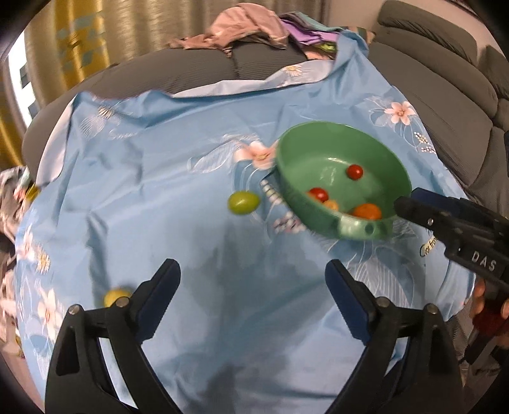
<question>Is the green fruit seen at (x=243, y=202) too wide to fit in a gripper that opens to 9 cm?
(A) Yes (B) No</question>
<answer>(B) No</answer>
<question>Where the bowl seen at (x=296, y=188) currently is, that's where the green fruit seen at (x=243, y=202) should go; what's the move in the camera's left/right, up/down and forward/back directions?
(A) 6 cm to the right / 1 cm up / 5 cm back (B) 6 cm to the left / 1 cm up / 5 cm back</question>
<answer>(A) 6 cm to the right / 1 cm up / 5 cm back</answer>
